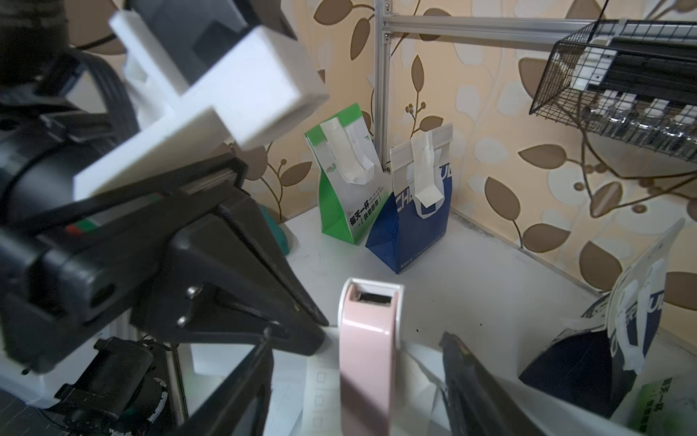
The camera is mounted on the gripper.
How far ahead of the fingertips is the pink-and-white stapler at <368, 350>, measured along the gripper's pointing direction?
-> 0.2 inches
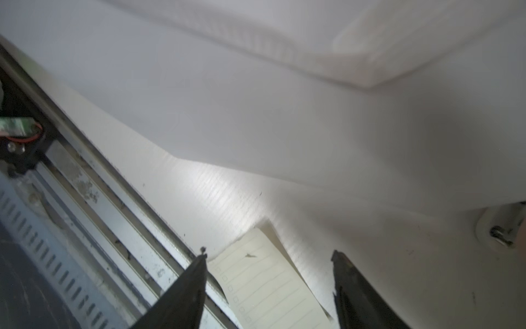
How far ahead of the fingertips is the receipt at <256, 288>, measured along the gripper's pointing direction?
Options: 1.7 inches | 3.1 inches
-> 1.7 inches
